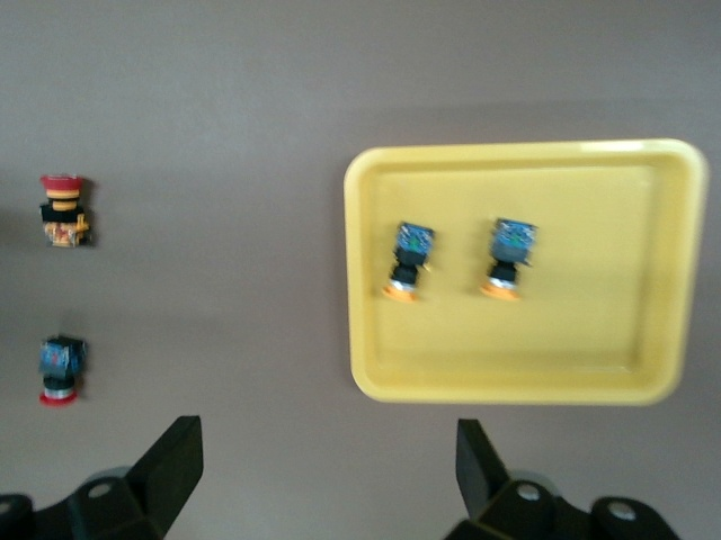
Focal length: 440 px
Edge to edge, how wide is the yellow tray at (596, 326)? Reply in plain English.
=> I'd estimate 0.334 m.
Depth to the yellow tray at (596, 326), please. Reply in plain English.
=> It's roughly 0.463 m from the lens.
